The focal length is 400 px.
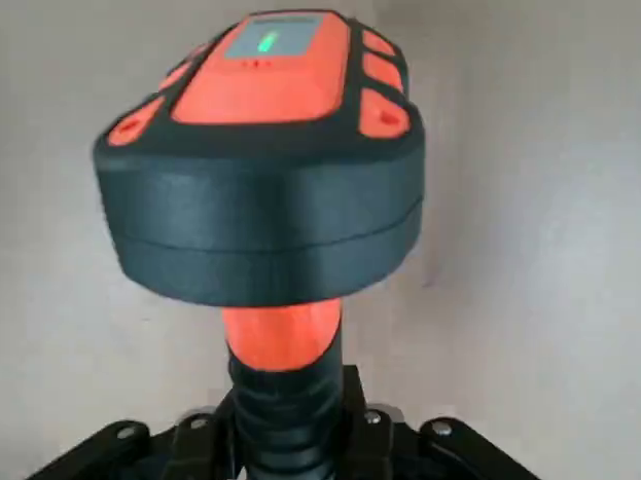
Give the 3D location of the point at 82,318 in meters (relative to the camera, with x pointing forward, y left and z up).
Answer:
(0.290, 0.173, -0.057)

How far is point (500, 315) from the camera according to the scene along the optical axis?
0.251m

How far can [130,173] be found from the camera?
6.5cm

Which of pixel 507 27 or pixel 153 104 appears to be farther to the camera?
pixel 507 27

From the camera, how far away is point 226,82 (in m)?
0.083

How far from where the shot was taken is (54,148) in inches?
9.80

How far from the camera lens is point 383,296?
0.846 feet

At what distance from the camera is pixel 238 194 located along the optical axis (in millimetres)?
62

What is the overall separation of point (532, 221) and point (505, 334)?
0.077 meters

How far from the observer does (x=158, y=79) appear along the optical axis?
227 millimetres

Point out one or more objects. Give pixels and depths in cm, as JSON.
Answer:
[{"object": "barcode scanner", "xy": [262, 168], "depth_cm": 6.1}]

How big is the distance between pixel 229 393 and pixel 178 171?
0.280ft

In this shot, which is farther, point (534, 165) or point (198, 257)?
point (534, 165)

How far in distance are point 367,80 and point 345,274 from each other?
0.046 meters

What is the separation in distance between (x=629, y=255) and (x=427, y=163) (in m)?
0.129

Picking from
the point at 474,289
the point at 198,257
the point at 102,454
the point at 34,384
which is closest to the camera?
the point at 198,257

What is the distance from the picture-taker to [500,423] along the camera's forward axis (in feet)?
0.909

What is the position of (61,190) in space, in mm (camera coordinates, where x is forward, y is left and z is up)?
(258, 168, 32)
